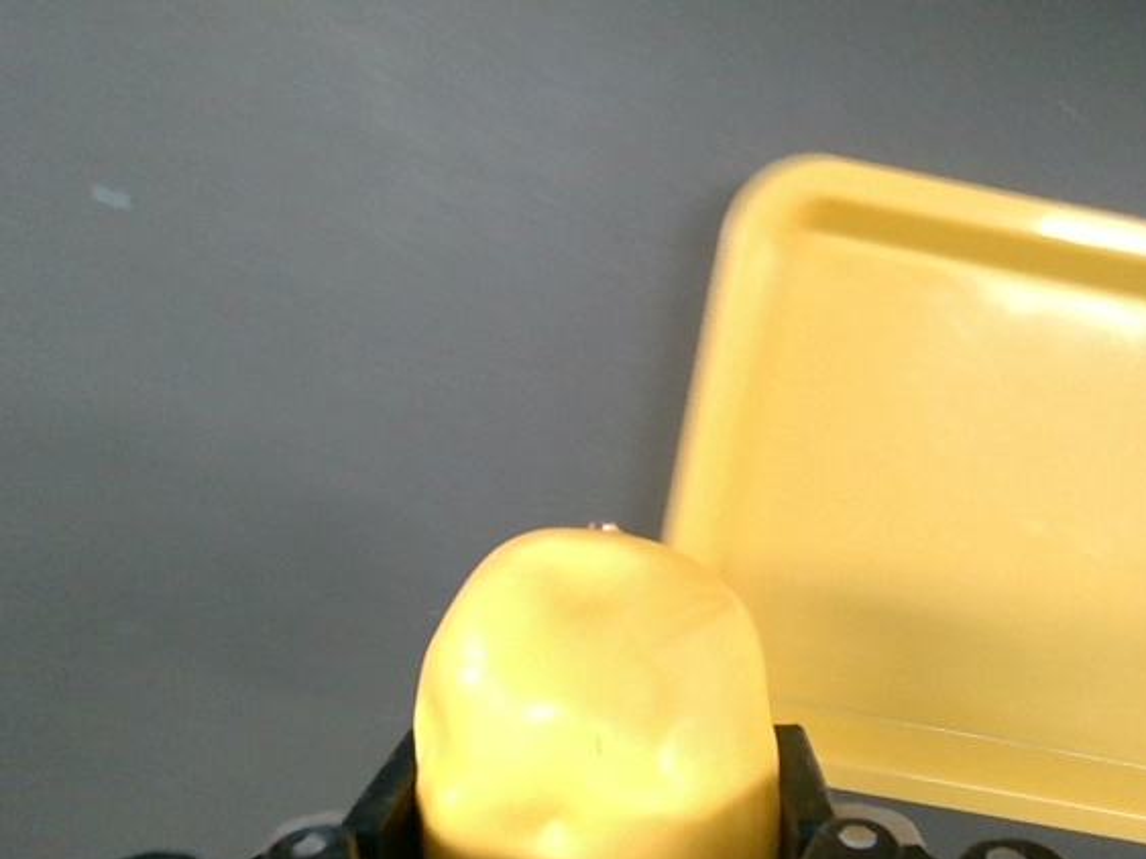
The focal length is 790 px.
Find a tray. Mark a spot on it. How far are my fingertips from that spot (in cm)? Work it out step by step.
Where the fingertips would meet: at (608, 795), depth ≈ 16.4 cm
Tray: at (988, 473), depth ≈ 35.4 cm
Forward = object depth - fingertip depth = 35.4 - 16.4 = 19.0 cm
Right of the fingertips ≈ 15.9 cm
Down from the fingertips ≈ -7.3 cm
Straight-line distance = √(forward² + right² + down²) = √(19.0² + 15.9² + (-7.3)²) = 25.8 cm
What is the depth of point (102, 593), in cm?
37.6
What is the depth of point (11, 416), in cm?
36.1
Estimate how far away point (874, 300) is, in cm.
34.2
